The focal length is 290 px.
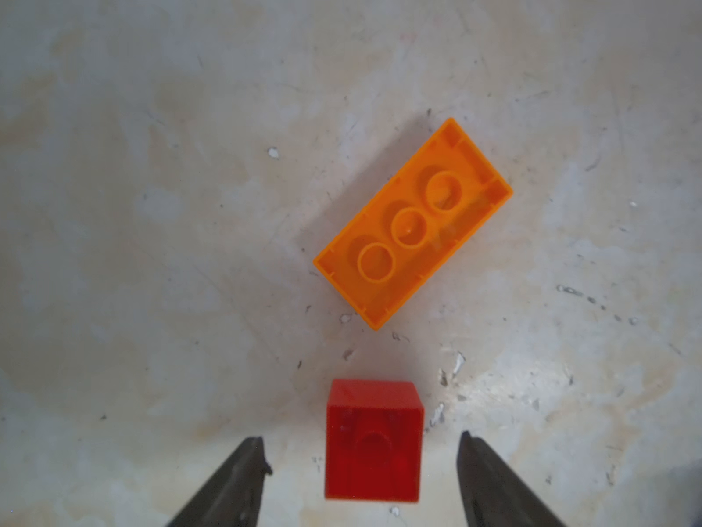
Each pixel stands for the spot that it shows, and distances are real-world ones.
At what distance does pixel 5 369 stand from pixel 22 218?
5.6 cm

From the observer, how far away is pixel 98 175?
0.362ft

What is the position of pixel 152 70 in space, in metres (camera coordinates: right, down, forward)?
(-0.070, -0.063, 0.108)

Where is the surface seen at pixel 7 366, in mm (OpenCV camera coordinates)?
(-135, 37, 115)

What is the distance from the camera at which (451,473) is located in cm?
11.4

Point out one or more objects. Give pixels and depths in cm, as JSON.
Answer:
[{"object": "long orange brick", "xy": [412, 223], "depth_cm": 9.9}, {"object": "small red lego brick", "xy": [371, 440], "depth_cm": 9.4}]

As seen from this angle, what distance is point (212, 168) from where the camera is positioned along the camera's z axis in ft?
0.359

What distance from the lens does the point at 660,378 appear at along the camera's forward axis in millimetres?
110

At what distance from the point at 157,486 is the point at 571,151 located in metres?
0.200

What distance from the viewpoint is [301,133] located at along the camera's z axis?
10.8 centimetres

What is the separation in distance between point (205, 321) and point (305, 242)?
4.8 centimetres

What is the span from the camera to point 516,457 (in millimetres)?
113

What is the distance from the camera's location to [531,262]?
0.109m

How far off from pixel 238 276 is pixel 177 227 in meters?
0.028

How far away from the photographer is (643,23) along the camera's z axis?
104mm
